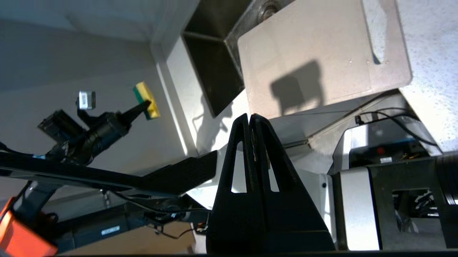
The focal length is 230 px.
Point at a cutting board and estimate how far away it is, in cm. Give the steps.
Location: (310, 67)
Edge pixels: (241, 69), (401, 31)
Span in the image = √((401 − 241)² + (69 − 31)²) = 164 px
Real span ≈ 39.3 cm
Distance = focal length × real span ÷ span in the image = 230 × 39.3 ÷ 164 = 55.1 cm
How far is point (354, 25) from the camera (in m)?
0.458
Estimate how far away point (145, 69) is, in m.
1.006
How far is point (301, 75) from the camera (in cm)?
55.5
